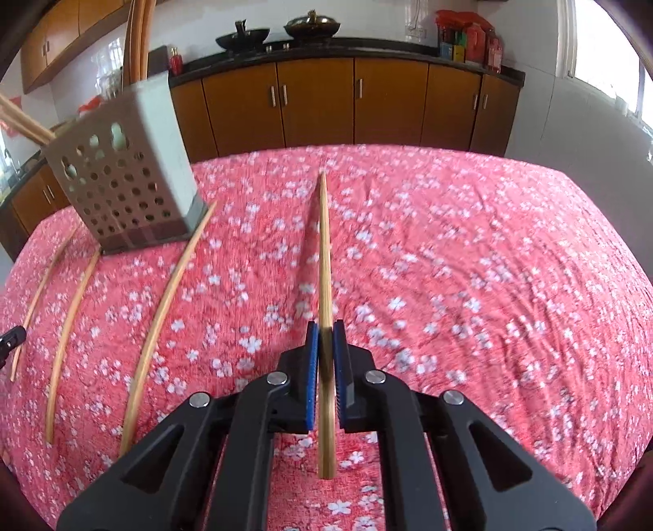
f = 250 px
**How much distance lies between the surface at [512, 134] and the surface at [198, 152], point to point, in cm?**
Approximately 205.5 cm.

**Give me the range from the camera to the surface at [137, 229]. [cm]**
Approximately 18.4 cm.

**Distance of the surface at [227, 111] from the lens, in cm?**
Approximately 104.2 cm.

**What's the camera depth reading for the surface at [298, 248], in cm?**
Approximately 19.1 cm.

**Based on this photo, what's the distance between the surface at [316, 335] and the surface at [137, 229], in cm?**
Approximately 19.9 cm.

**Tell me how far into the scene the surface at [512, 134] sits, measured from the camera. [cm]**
Approximately 124.0 cm.

